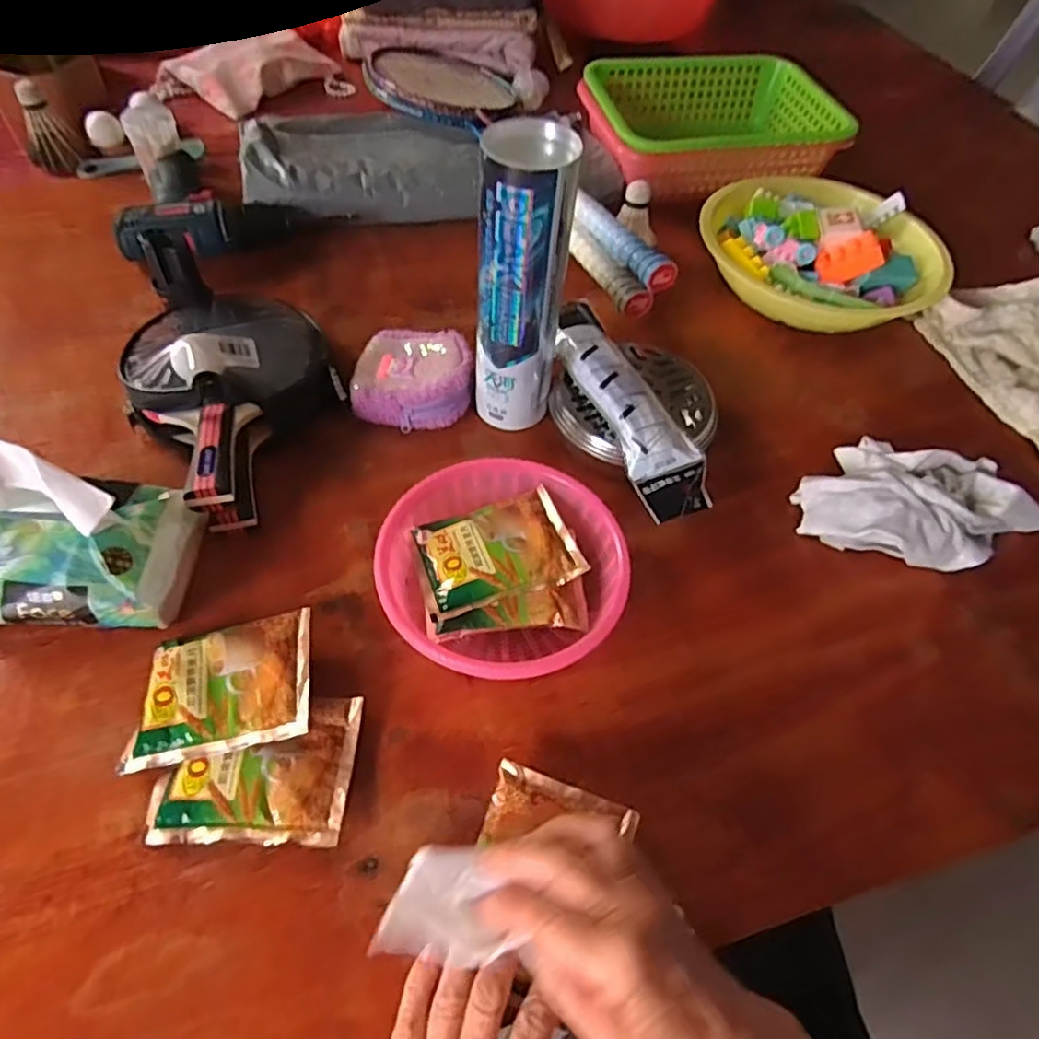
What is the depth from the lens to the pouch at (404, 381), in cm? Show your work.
Edge pixels: (349, 383), (473, 383)
Actual size parallel to the image plane ≈ 11.2 cm
Size in pixels = 473 - 349 = 124 px
Focal length ≈ 650 px
Depth = focal length * actual size / size in pixels = 650 * 11.2 / 124 = 58.7 cm
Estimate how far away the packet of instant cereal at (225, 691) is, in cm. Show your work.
Edge pixels: (120, 757), (308, 714)
Actual size parallel to the image plane ≈ 12.2 cm
Size in pixels = sqrt((308 - 120)^2 + (757 - 714)^2) = 193 px
Depth = focal length * actual size / size in pixels = 650 * 12.2 / 193 = 41.1 cm
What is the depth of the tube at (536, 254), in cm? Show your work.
Edge pixels: (530, 117), (522, 431)
Actual size parallel to the image plane ≈ 24.3 cm
Size in pixels = sqrt((530 - 522)^2 + (431 - 117)^2) = 314 px
Depth = focal length * actual size / size in pixels = 650 * 24.3 / 314 = 50.3 cm
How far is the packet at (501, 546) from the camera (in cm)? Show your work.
Edge pixels: (423, 590), (575, 540)
Actual size parallel to the image plane ≈ 11.4 cm
Size in pixels = sqrt((575 - 423)^2 + (590 - 540)^2) = 160 px
Depth = focal length * actual size / size in pixels = 650 * 11.4 / 160 = 46.3 cm
